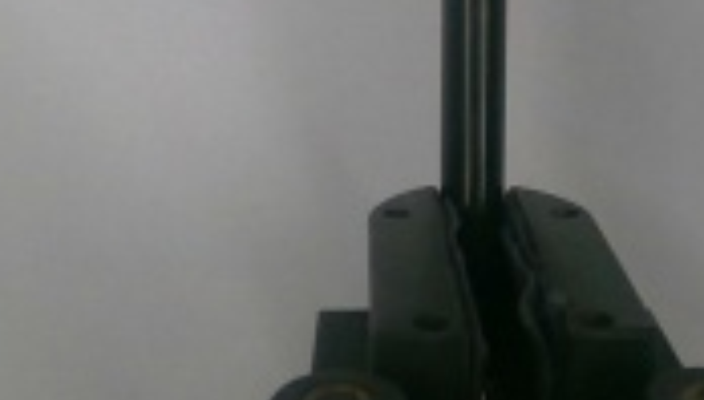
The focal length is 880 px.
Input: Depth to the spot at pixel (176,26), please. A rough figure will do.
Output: 0.14 metres
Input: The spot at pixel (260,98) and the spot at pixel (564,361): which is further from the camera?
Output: the spot at pixel (260,98)
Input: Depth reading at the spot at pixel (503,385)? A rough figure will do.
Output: 0.09 metres
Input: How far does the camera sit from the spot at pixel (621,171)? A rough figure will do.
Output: 0.14 metres
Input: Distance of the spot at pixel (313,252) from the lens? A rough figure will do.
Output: 0.14 metres
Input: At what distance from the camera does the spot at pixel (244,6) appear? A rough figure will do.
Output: 0.14 metres
